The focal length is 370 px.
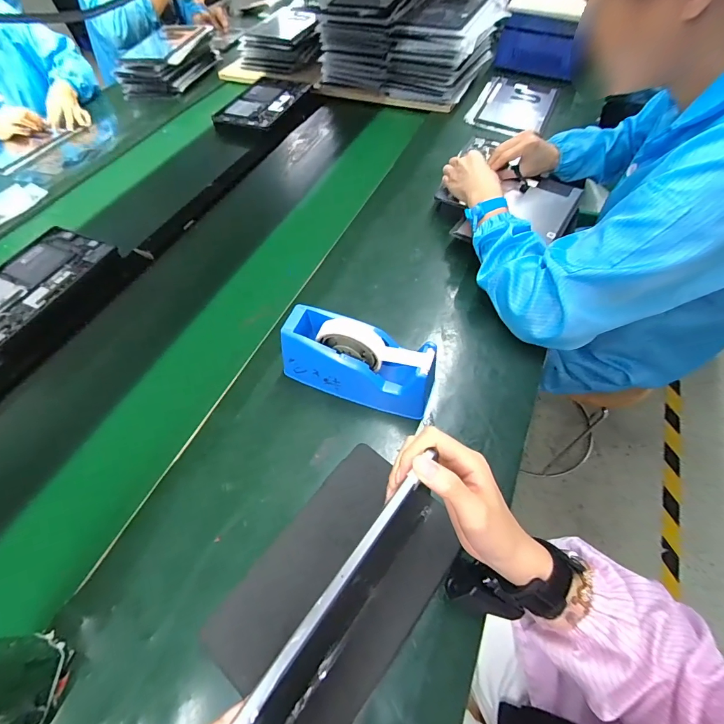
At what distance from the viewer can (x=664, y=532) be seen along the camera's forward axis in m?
1.038

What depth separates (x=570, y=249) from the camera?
0.497 metres

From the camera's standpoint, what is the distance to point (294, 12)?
3.971 ft

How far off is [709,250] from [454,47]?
77.2 cm

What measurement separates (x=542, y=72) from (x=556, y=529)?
1.311 meters

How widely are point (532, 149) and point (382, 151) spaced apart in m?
0.351

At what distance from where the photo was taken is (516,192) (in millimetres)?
739

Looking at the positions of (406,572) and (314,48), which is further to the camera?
(314,48)

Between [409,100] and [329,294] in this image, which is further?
[409,100]

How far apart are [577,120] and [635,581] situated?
1.047m

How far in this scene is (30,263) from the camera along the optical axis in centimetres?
65.7

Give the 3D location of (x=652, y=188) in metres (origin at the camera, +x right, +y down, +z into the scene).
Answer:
(0.351, -0.209, 0.443)

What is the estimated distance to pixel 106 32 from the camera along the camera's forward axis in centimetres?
122.3

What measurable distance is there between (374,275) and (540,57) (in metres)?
0.927

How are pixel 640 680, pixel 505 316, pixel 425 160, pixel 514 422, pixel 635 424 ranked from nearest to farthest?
pixel 640 680 < pixel 514 422 < pixel 505 316 < pixel 425 160 < pixel 635 424

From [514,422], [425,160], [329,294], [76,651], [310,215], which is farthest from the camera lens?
[425,160]

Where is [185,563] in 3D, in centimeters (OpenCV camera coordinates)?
(-19.1, 21.7, 39.7)

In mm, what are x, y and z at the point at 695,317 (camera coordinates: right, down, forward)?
(530, -70, 583)

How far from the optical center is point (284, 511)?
1.420 ft

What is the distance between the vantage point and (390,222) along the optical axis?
0.715m

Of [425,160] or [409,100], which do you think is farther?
[409,100]

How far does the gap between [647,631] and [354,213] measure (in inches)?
27.82

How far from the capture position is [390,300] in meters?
0.620
